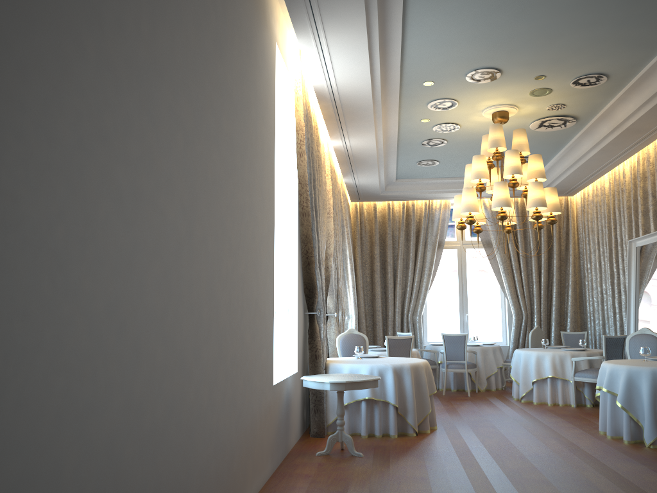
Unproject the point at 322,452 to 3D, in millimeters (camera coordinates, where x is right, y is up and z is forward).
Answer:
(-61, -2077, 5729)

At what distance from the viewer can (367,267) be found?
43.2ft

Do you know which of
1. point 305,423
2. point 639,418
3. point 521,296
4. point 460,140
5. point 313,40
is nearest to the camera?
point 313,40

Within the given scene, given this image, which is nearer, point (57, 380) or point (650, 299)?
point (57, 380)

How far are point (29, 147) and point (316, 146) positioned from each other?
19.3 ft

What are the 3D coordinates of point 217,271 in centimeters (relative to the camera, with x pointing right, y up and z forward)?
(-69, -15, 354)

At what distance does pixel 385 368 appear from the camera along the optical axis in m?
6.72

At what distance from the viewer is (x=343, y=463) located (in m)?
5.39

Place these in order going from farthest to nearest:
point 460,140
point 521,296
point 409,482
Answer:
1. point 521,296
2. point 460,140
3. point 409,482

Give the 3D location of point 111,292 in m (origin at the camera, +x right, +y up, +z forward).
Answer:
(-0.83, -0.18, 2.18)

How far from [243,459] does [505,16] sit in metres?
4.73

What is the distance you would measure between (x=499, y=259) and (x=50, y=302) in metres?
11.7

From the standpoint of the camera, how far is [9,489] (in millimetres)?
1582

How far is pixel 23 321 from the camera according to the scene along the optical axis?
166 cm

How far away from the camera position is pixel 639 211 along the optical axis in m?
9.42

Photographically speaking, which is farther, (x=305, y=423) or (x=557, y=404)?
(x=557, y=404)

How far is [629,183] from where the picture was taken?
10079 millimetres

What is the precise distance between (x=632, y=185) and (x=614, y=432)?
4998 millimetres

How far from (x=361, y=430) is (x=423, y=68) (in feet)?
14.2

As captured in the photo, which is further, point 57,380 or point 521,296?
point 521,296

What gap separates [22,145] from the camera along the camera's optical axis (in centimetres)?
166

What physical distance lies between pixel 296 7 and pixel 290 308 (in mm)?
3250

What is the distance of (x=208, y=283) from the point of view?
3.35 metres
